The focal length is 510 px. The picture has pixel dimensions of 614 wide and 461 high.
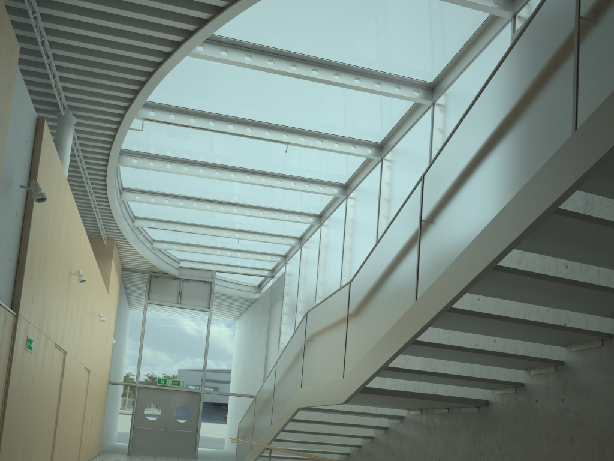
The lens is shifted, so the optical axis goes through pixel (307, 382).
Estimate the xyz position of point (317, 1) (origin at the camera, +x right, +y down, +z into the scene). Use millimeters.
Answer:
(118, -4282, 5722)

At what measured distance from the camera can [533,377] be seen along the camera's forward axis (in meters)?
4.70

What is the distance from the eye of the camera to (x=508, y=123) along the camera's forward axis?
2.91m

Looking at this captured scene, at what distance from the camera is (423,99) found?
718cm

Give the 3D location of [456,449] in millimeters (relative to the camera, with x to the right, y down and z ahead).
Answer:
(1689, 749, 5774)

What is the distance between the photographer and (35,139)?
5.24 metres

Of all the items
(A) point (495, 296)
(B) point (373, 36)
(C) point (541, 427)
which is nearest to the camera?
(A) point (495, 296)

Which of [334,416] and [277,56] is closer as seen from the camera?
[277,56]

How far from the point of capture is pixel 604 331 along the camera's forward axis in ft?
13.1

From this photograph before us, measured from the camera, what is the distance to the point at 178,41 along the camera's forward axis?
5.70 m

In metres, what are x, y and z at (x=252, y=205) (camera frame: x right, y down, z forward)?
(-1.23, -4.04, 11.59)

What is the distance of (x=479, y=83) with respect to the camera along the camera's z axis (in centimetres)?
614

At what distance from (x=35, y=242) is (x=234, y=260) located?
1098 centimetres

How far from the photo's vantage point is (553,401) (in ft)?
14.6

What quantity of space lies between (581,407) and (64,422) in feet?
24.7

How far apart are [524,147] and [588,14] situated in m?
0.60

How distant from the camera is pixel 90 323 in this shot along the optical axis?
33.4ft

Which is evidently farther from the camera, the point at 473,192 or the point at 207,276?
the point at 207,276

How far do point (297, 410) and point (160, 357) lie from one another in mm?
10285

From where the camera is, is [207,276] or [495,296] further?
[207,276]

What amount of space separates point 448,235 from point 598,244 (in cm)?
89

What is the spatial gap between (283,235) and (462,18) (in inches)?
315

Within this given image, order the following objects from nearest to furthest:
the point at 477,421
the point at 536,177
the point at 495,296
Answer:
the point at 536,177 → the point at 495,296 → the point at 477,421
